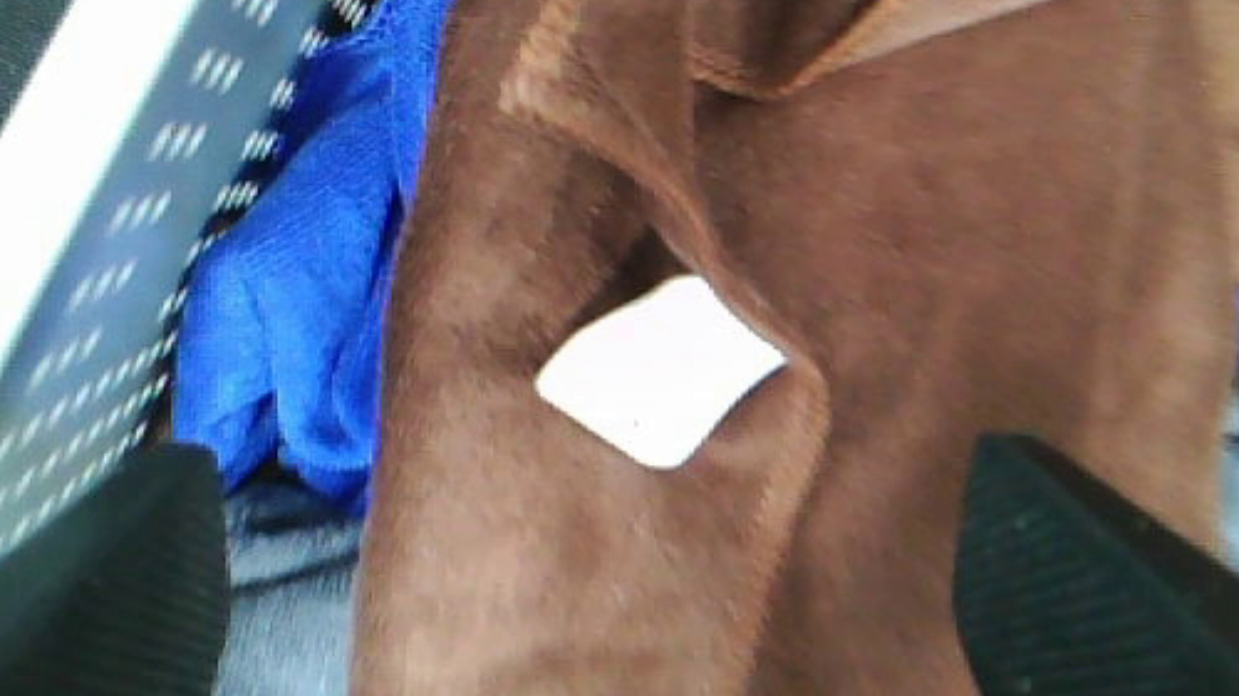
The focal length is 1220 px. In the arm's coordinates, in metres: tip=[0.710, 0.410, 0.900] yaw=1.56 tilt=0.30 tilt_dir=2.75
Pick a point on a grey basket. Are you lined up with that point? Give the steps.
Grey basket: pixel (177, 87)
Spot straight below the gripper: (525, 367)
Gap right in the image ≈ -0.043 m
Gap up in the image ≈ 0.043 m
Image right, in the arm's axes = (cos(yaw), sin(yaw)) = (cos(1.56), sin(1.56)) = (0.011, 1.000)
Image up, in the arm's axes = (-sin(yaw), cos(yaw)) = (-1.000, 0.011)
Move = gap right × image right + gap up × image up = -0.043 × (0.011, 1.000) + 0.043 × (-1.000, 0.011) = (-0.043, -0.043) m
Goal = tip + move = (0.710, 0.410) + (-0.043, -0.043) = (0.667, 0.367) m
Length of the move = √((-0.043)² + (-0.043)²) = 0.061 m
Lined up (within 0.02 m)? 0.061 ≥ 0.02, so no
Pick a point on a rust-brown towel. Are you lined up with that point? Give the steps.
Rust-brown towel: pixel (893, 236)
Spot straight below the gripper: (525, 367)
Gap right in the image ≈ 0.064 m
Gap up in the image ≈ 0.020 m
Image right, in the arm's axes = (cos(yaw), sin(yaw)) = (cos(1.56), sin(1.56)) = (0.011, 1.000)
Image up, in the arm's axes = (-sin(yaw), cos(yaw)) = (-1.000, 0.011)
Move = gap right × image right + gap up × image up = 0.064 × (0.011, 1.000) + 0.020 × (-1.000, 0.011) = (-0.019, 0.064) m
Goal = tip + move = (0.710, 0.410) + (-0.019, 0.064) = (0.691, 0.474) m
Length of the move = √((-0.019)² + 0.064²) = 0.067 m
Lined up (within 0.02 m)? 0.067 ≥ 0.02, so no
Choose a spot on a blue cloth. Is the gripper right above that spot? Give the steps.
Blue cloth: pixel (301, 338)
Spot straight below the gripper: (525, 367)
Gap right in the image ≈ -0.035 m
Gap up in the image ≈ 0.003 m
Image right, in the arm's axes = (cos(yaw), sin(yaw)) = (cos(1.56), sin(1.56)) = (0.011, 1.000)
Image up, in the arm's axes = (-sin(yaw), cos(yaw)) = (-1.000, 0.011)
Move = gap right × image right + gap up × image up = -0.035 × (0.011, 1.000) + 0.003 × (-1.000, 0.011) = (-0.003, -0.035) m
Goal = tip + move = (0.710, 0.410) + (-0.003, -0.035) = (0.707, 0.375) m
Length of the move = √((-0.003)² + (-0.035)²) = 0.035 m
Lined up (within 0.02 m)? 0.035 ≥ 0.02, so no
